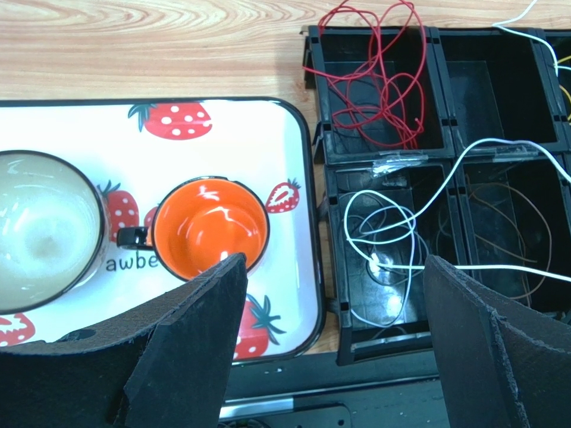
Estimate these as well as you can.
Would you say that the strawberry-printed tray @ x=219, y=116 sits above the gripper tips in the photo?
Yes.
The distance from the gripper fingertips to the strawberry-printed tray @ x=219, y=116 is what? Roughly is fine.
Approx. 311mm.
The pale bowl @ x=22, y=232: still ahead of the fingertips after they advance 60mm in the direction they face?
Yes.
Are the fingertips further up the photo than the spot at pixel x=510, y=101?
No.
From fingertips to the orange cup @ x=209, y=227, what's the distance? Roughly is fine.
Approx. 256mm.
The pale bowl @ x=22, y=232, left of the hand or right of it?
Left.
